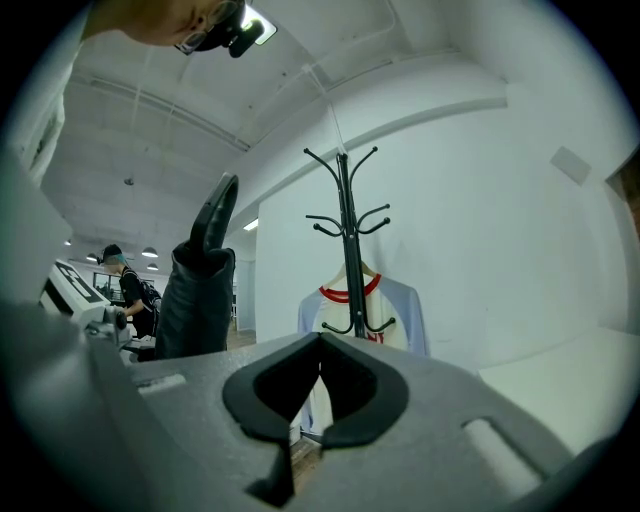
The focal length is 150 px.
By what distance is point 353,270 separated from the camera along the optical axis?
0.488 meters

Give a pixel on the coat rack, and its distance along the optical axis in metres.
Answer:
(348, 230), 0.521 metres

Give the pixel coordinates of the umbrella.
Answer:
[200, 291]

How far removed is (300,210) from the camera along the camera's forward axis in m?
1.226

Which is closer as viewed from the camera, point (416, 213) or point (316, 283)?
point (416, 213)

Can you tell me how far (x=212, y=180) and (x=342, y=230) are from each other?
13.441ft

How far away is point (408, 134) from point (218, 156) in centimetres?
338.0

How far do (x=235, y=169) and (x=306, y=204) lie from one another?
244.6 cm

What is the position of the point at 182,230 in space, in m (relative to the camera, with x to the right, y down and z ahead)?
(-3.268, -0.572, 2.807)

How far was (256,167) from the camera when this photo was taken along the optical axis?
195.4cm

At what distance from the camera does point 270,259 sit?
1.330m

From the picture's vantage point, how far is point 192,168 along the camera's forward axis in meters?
2.533

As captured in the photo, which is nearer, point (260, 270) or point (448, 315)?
point (448, 315)

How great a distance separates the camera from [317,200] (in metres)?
1.135

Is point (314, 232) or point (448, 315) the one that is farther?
point (314, 232)

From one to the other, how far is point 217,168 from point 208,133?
1033 millimetres

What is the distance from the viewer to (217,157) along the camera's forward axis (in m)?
2.445

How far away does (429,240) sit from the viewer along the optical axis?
0.637 metres

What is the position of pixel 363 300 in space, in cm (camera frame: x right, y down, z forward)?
(13.9, 15.0, 47.2)
